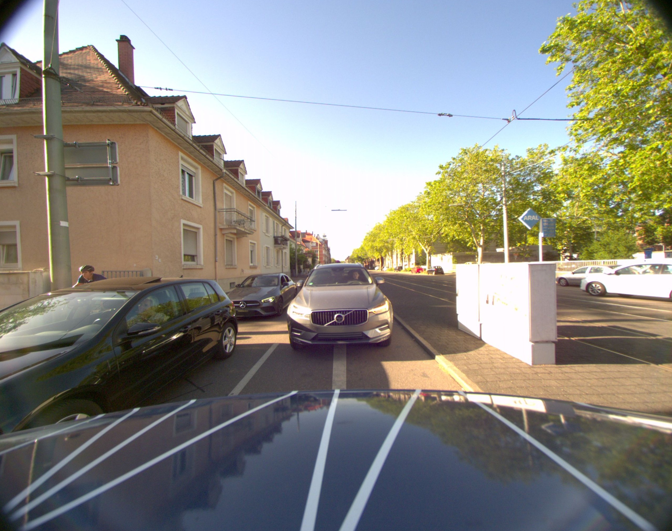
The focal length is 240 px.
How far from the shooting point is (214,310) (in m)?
4.13

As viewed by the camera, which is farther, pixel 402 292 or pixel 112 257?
pixel 402 292

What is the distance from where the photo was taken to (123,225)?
9.28 metres

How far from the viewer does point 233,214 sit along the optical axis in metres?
16.7

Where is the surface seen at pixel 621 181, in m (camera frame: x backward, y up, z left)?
(-12.18, 4.27, -14.56)

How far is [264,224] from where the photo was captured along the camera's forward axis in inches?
918

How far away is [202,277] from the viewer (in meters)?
12.7

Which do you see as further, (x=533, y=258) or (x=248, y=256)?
(x=533, y=258)

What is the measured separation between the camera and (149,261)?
9.30 meters

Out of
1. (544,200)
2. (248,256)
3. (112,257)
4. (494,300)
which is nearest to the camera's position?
(494,300)

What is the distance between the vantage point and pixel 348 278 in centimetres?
607

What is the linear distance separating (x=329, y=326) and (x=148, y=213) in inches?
371

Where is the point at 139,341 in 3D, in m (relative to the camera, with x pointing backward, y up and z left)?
(-2.86, -0.90, 2.34)

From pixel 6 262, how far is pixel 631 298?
24266 millimetres

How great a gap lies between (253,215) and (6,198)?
1291 cm

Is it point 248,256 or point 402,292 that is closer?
point 402,292

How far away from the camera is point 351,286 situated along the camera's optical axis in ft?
20.2

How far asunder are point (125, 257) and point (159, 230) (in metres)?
1.53

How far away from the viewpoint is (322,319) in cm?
375

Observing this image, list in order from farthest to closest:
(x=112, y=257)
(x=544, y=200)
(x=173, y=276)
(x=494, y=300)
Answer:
(x=544, y=200) → (x=173, y=276) → (x=112, y=257) → (x=494, y=300)

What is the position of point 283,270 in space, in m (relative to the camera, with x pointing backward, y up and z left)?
(-30.47, -0.68, 6.66)

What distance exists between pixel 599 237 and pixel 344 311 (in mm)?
32715

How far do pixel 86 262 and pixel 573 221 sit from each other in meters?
57.4
